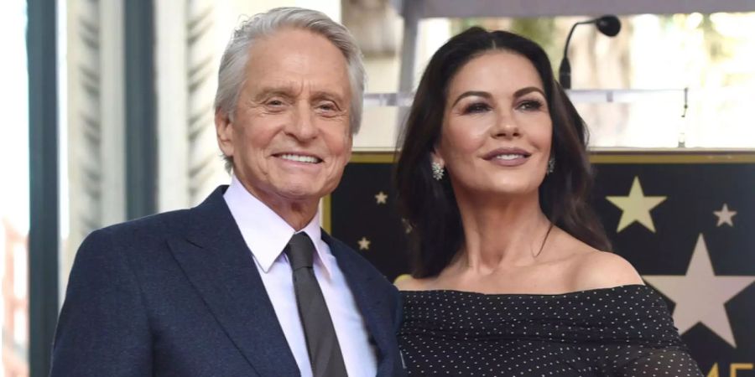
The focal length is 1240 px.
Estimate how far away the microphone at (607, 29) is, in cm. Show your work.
Edges: (617, 17), (559, 84)
Actual size across the line of sight ≈ 26.7 cm
Size in pixels = √((617 - 559)² + (84 - 17)²) = 89 px
Distance = focal length · actual size / size in pixels = 1240 · 26.7 / 89 = 372.0 cm
